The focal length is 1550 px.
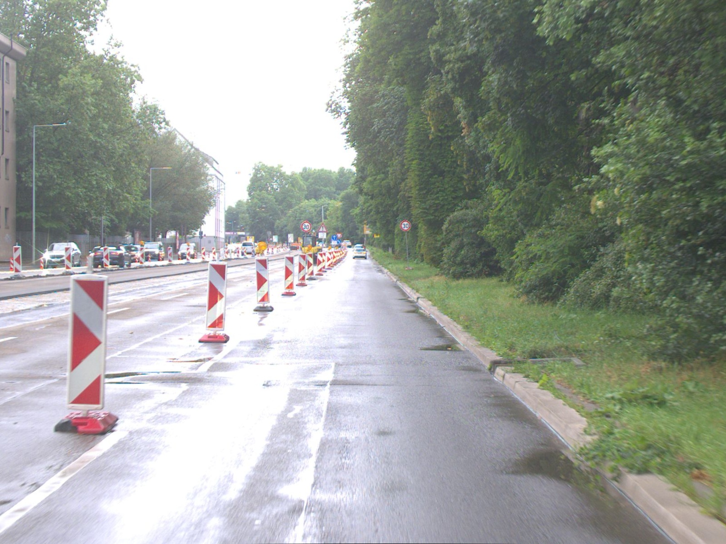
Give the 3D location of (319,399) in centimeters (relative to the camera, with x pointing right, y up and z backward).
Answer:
(-43, -127, -1562)

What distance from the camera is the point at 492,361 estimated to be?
20523mm

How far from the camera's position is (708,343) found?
1584cm

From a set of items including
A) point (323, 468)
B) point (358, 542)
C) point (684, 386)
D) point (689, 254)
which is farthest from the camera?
point (689, 254)

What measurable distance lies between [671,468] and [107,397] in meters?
4.87

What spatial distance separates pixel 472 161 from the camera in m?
63.0

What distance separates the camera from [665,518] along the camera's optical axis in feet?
28.1

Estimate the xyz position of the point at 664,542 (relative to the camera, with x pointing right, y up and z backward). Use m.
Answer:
(1.60, -1.43, -8.28)

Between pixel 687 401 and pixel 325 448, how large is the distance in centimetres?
318

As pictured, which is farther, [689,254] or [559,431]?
[689,254]

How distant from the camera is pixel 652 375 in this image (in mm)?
15932

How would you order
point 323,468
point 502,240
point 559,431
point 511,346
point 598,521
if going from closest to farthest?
point 598,521 → point 323,468 → point 559,431 → point 511,346 → point 502,240

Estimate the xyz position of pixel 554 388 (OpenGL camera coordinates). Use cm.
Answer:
(189, -115, -1536)

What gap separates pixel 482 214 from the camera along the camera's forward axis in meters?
57.5

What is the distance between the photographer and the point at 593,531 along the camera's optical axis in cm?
855

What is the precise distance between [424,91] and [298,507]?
54554 millimetres

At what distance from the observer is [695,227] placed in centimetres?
1694

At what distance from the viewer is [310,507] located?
9258mm

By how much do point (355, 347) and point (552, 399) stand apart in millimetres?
8702

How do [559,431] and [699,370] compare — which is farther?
[699,370]

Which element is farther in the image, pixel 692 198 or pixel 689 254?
pixel 689 254

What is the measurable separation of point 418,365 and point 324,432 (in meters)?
7.52

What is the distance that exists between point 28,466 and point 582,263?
70.2 feet
